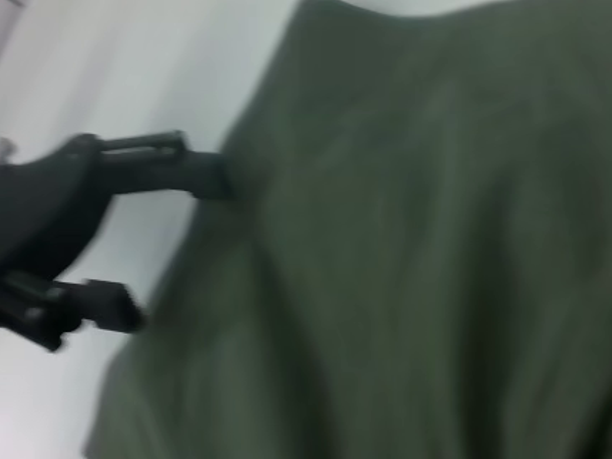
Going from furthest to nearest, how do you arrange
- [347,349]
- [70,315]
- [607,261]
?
[70,315] > [347,349] > [607,261]

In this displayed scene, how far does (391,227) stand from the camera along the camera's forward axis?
319mm

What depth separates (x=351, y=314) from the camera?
0.312 metres

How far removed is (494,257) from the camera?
0.903 ft

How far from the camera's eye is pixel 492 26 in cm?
32.9

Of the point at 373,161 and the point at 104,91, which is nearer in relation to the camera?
the point at 373,161

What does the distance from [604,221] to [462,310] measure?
0.165 ft

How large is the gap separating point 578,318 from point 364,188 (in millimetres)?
116

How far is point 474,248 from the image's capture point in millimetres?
284

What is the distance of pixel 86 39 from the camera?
69.4 cm

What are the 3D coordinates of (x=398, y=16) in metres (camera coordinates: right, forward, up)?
(0.040, 0.379, 0.093)

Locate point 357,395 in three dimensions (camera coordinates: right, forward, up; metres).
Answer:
(0.017, 0.291, -0.056)

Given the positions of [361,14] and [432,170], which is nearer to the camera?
[432,170]

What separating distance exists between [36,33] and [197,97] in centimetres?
37.0

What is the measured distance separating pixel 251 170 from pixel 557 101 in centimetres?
15.5

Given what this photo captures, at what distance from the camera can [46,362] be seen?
0.526 m

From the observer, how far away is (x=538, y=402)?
0.239 meters
